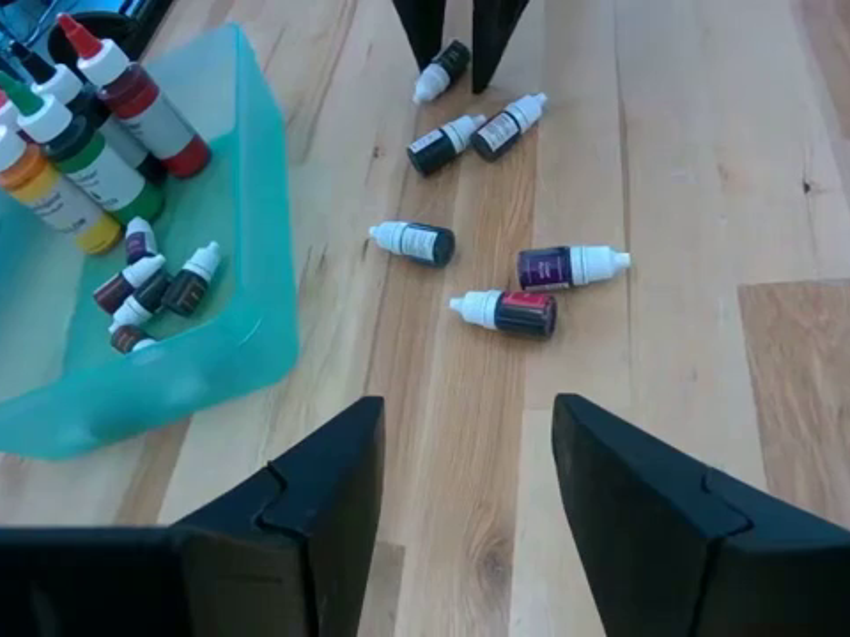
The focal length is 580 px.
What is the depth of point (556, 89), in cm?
33.9
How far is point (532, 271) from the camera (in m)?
0.26
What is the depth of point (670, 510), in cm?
6.6
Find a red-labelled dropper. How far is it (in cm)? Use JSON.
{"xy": [130, 96], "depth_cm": 36.7}
